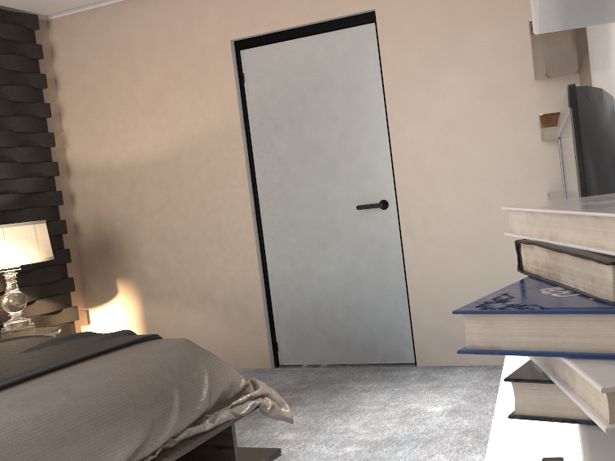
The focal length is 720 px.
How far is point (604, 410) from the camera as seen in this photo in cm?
32

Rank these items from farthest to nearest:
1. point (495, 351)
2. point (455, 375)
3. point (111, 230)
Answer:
1. point (111, 230)
2. point (455, 375)
3. point (495, 351)

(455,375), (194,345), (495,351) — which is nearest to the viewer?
(495,351)

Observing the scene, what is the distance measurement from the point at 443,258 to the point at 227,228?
147cm

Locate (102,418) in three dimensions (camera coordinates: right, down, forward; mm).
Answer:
(-629, 581, 2338)

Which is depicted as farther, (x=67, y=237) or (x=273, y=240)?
(x=67, y=237)

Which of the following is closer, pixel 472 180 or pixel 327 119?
pixel 472 180

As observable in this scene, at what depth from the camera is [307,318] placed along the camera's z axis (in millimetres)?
4565

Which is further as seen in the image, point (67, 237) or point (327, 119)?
point (67, 237)

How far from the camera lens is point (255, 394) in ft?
9.64

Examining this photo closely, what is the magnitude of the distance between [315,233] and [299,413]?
1236mm

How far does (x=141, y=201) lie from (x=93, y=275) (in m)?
0.70

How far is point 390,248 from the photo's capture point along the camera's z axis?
13.9ft

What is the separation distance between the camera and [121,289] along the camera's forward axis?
519 cm

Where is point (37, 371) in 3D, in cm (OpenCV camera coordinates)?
(-86, 45, 246)

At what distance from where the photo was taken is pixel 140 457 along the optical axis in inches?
96.4

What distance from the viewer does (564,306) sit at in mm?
372

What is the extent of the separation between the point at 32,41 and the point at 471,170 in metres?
3.13

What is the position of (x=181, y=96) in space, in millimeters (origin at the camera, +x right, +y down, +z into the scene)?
(-808, -876, 4784)

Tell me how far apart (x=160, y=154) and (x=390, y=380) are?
2.18 metres

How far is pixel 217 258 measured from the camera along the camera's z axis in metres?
4.78

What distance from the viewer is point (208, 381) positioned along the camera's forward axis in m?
2.79

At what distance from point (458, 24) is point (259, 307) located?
2.15 m
